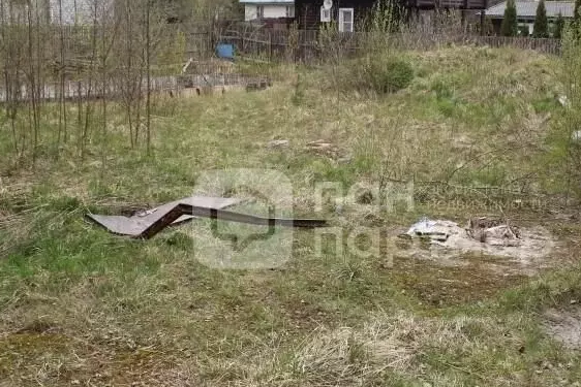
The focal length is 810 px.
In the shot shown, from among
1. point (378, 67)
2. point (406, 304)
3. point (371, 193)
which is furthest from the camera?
point (378, 67)

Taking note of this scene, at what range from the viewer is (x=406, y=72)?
17.3 meters

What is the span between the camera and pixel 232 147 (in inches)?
497

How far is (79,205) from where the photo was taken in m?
8.63

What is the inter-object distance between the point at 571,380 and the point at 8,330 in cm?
374

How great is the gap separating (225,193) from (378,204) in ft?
5.99

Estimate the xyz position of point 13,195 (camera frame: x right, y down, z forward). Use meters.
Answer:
(-3.01, 0.03, 9.22)

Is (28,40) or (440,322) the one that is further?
(28,40)

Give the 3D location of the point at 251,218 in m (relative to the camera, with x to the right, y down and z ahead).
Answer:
(-0.38, 0.25, 8.12)

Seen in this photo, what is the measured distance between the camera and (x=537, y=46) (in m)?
21.9

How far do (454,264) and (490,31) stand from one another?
2006cm

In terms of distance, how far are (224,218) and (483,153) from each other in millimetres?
5037

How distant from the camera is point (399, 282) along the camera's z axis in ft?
21.9

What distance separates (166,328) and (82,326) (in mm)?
580

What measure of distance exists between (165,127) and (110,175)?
158 inches

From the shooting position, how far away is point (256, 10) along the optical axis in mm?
44338

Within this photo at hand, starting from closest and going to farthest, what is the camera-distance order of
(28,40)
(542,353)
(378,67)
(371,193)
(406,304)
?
1. (542,353)
2. (406,304)
3. (371,193)
4. (28,40)
5. (378,67)

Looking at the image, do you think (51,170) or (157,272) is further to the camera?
(51,170)

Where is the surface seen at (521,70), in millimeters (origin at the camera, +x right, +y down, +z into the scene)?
(5205, -2780, 17882)

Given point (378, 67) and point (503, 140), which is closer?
point (503, 140)

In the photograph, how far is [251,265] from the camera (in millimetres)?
7097

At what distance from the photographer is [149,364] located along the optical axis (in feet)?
16.7

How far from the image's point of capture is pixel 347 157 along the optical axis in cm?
1166
